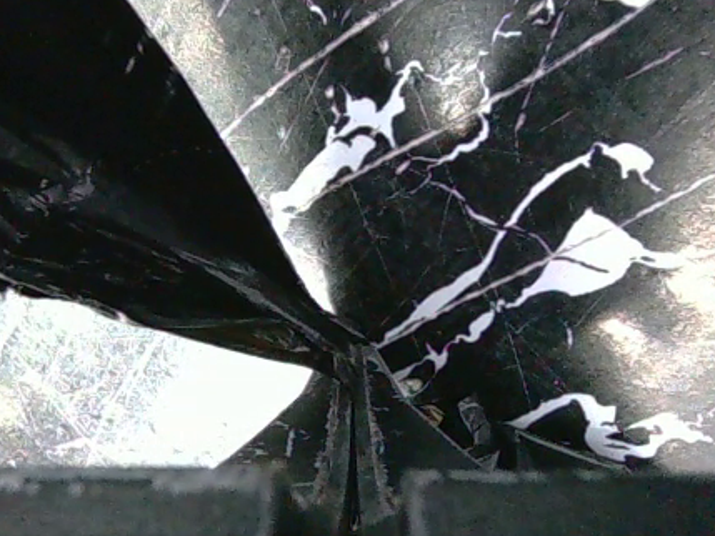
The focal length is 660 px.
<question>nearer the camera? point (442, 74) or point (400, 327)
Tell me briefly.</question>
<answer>Point (442, 74).</answer>
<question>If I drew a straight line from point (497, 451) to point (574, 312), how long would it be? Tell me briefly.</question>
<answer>About 1.7 inches.</answer>
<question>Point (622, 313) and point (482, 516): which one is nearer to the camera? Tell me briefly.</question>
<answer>Pretty sure it's point (482, 516).</answer>
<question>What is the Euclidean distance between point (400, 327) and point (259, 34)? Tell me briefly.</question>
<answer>roughly 2.6 inches</answer>
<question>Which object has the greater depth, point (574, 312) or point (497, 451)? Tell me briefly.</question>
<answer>Point (497, 451) lies farther out.</answer>
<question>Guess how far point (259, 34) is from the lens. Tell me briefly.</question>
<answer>Close to 4.7 inches.</answer>
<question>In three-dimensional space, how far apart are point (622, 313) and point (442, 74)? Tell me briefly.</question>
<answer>About 2.2 inches apart.</answer>
